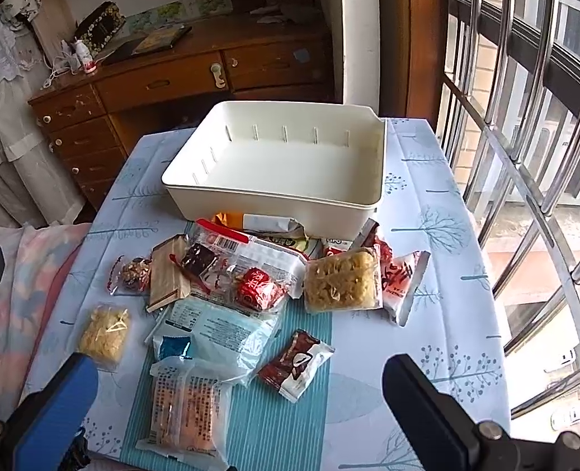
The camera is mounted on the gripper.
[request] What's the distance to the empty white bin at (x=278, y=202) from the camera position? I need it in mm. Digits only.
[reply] 434
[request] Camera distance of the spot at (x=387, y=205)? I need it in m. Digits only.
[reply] 0.522
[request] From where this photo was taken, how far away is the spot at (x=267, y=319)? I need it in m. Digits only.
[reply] 0.394
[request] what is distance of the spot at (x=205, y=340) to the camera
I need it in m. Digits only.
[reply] 0.370
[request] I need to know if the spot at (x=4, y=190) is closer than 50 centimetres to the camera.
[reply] No
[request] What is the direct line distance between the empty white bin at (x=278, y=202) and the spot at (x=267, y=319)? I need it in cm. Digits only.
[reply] 14.6
